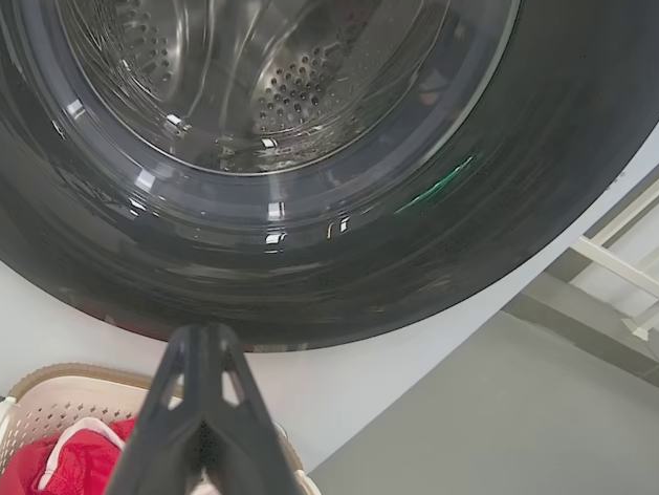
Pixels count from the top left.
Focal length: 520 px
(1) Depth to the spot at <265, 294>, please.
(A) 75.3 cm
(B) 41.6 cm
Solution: B
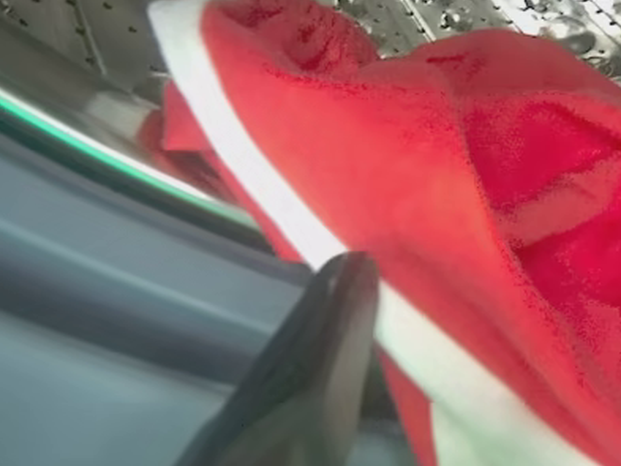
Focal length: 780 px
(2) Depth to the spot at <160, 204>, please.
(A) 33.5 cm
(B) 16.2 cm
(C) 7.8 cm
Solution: B
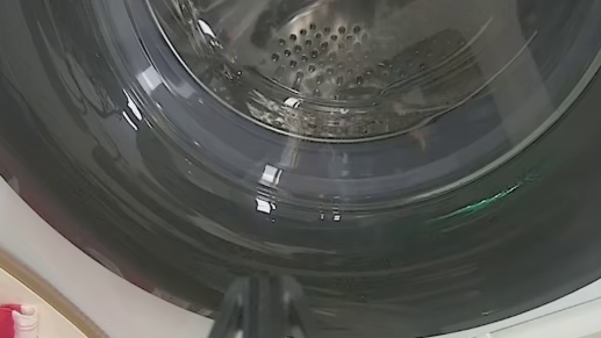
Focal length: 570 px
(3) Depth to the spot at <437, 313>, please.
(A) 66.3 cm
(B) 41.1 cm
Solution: B
